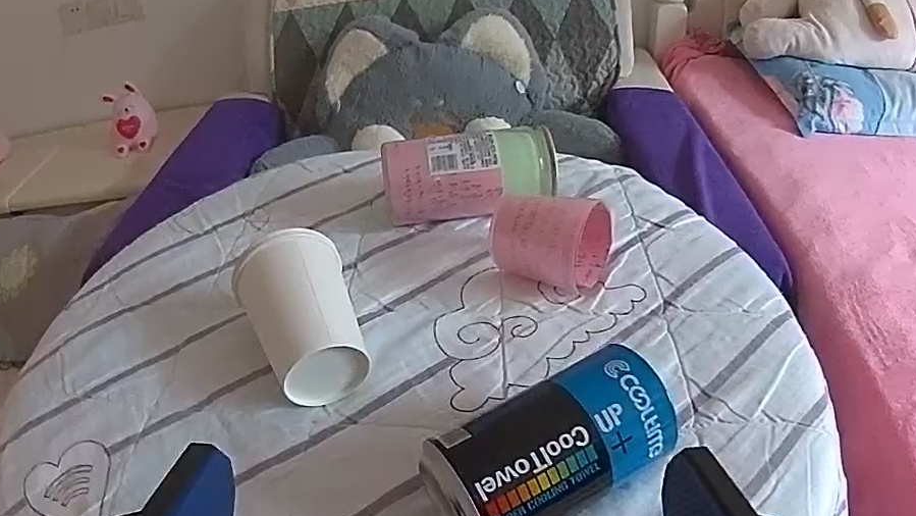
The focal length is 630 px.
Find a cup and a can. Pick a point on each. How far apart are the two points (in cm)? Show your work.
Cup: at (289, 287), depth ≈ 36.3 cm
Can: at (504, 475), depth ≈ 25.5 cm
Difference across the image ≈ 14.1 cm
Depth difference = 36.3 - 25.5 = 10.8 cm
Straight-line distance = √(difference across the image² + depth difference²) = √(14.1² + 10.8²) = 17.8 cm
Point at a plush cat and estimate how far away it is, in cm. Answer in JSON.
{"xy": [385, 85], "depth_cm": 104.0}
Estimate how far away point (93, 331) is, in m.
0.426
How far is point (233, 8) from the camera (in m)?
1.296
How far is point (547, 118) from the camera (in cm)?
102.4
